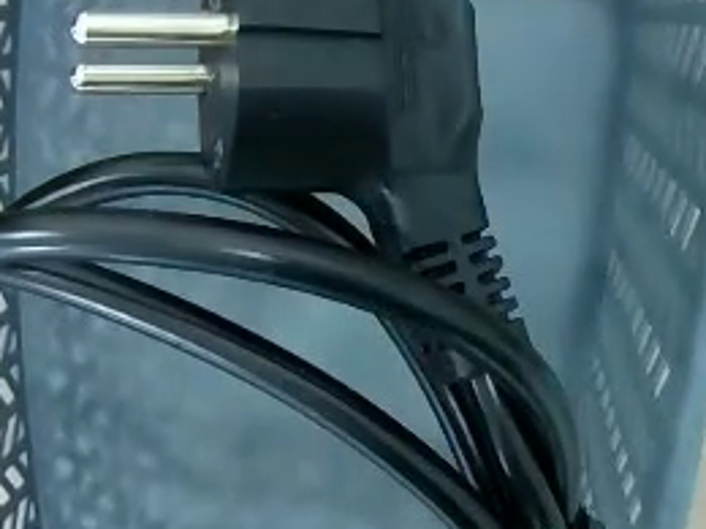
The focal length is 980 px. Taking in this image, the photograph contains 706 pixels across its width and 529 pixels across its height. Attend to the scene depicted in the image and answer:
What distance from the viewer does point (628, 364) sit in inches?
9.84

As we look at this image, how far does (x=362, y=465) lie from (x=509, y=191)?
0.110m

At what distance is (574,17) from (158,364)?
7.17 inches

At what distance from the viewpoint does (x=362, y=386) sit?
1.089 ft

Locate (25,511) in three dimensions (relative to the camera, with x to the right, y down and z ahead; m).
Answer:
(-0.128, 0.092, 0.357)

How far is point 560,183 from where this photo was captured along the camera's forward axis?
0.302m

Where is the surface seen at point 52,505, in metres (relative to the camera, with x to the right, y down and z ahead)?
(-0.120, 0.092, 0.367)

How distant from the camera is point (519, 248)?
31.0 cm

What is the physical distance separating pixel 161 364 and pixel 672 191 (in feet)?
0.638

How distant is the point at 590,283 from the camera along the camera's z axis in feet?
1.009

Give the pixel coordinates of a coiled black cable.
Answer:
(188,332)

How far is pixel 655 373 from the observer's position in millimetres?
213

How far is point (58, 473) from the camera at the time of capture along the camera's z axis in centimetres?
36.3

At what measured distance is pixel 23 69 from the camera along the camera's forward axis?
31.6 centimetres
